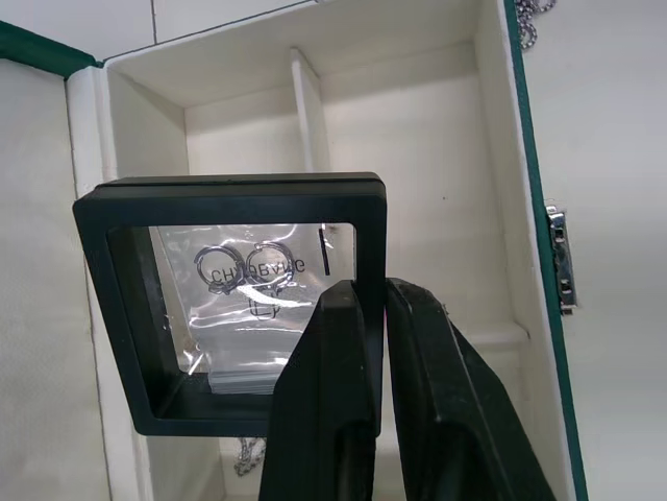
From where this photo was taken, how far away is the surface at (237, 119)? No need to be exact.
22 cm.
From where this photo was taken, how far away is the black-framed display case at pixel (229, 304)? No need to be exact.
11 cm.
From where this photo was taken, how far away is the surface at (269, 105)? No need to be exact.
22 cm.
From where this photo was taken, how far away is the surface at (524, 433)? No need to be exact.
6 cm.
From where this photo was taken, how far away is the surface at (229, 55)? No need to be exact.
18 cm.
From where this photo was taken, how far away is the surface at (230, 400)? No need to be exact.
12 cm.
